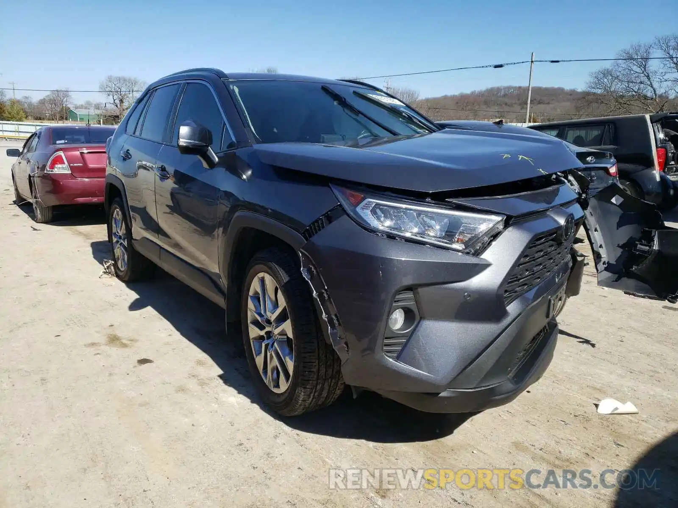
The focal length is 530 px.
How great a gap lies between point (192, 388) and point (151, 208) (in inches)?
65.9

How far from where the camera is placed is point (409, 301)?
213 cm

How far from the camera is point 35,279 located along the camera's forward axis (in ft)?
18.0

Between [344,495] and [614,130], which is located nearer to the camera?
[344,495]

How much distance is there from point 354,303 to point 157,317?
9.08 feet

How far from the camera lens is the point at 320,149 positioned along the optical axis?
2627 mm

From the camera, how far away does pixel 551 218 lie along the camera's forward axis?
2.45 m

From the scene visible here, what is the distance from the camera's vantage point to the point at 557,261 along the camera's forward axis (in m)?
2.64

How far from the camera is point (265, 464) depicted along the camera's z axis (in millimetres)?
2531

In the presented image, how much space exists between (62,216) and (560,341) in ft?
27.4

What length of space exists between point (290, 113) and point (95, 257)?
416 cm

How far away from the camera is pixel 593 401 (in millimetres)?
3123

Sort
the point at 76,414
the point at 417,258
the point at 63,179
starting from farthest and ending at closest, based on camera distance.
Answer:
the point at 63,179 > the point at 76,414 > the point at 417,258

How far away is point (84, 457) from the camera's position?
2.57 meters

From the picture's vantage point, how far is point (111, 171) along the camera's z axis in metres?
5.27

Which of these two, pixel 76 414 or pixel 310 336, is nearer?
pixel 310 336

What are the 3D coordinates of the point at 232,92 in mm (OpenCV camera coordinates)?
(-684, -1035, 3424)

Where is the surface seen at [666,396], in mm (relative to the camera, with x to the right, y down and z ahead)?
(1956, 851, 3184)

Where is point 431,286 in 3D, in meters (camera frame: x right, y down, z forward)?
(0.36, 0.13, 2.10)

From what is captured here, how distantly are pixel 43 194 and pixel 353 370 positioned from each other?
738cm

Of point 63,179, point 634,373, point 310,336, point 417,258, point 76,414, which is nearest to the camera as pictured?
point 417,258

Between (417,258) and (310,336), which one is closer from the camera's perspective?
(417,258)

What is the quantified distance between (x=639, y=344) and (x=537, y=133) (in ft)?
6.34
